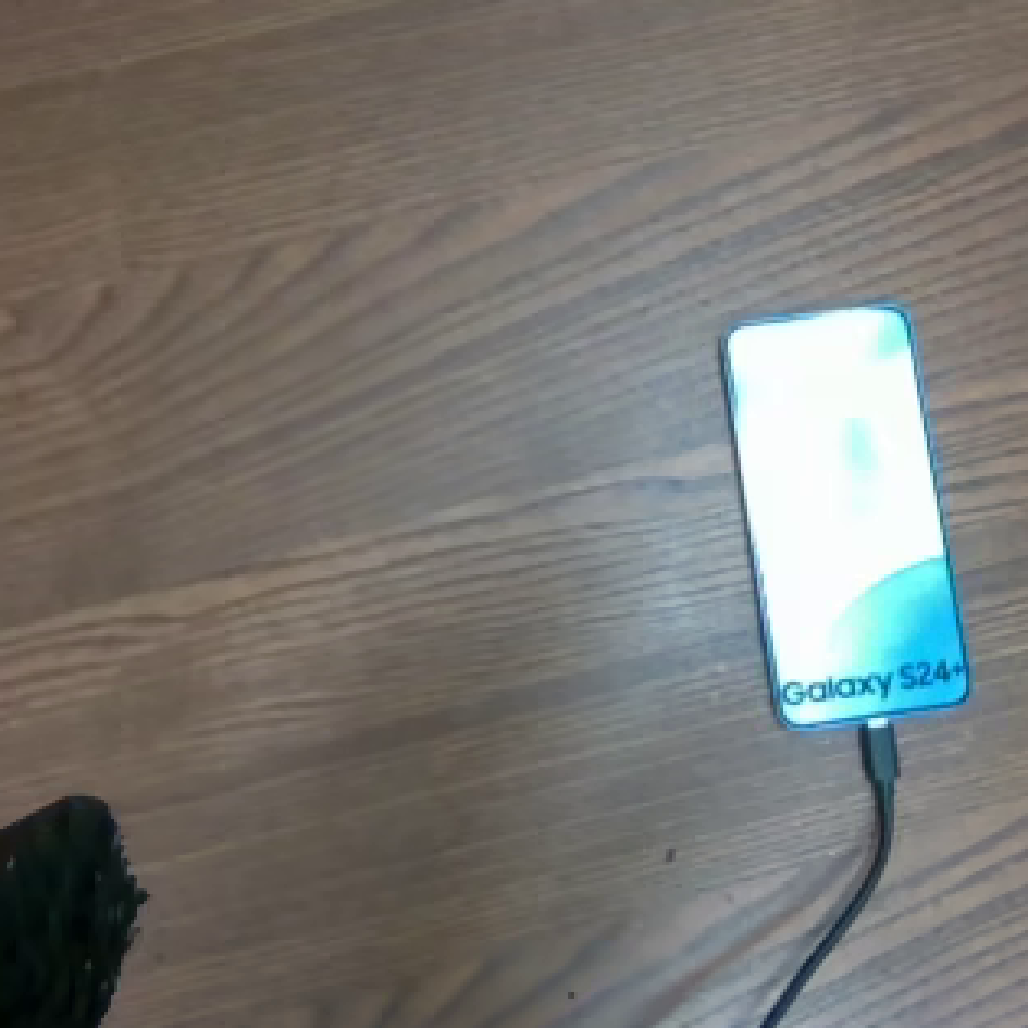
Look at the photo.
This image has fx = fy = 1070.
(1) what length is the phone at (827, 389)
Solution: Estimated 6.1 inches.
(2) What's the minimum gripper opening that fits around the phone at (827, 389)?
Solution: Approximately 2.9 inches.
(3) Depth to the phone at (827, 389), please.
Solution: The depth is 16.3 inches.
